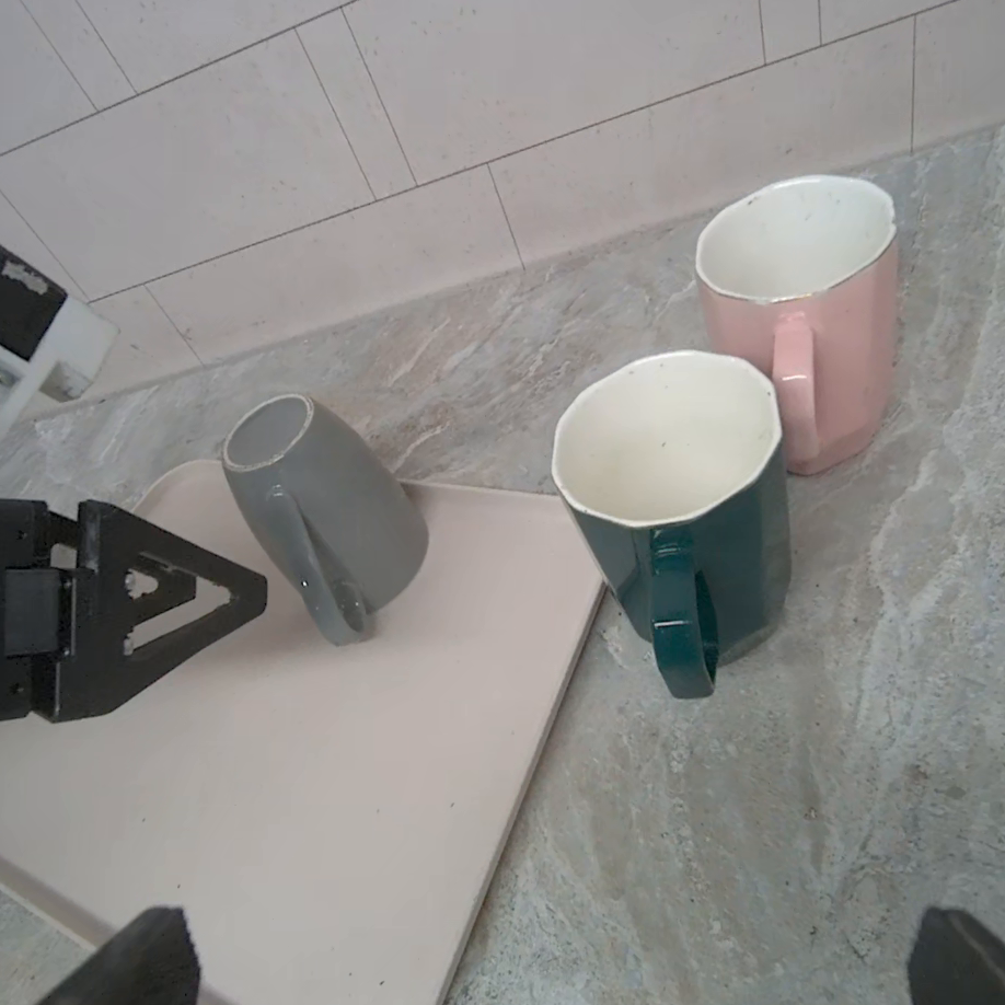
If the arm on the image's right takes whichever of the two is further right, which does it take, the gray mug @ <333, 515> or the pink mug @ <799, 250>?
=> The pink mug.
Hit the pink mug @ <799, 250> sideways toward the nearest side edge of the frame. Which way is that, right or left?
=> Right.
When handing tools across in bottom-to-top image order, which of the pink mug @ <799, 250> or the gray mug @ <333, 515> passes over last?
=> The pink mug.
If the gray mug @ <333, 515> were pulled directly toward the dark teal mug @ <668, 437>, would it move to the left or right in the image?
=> Right.
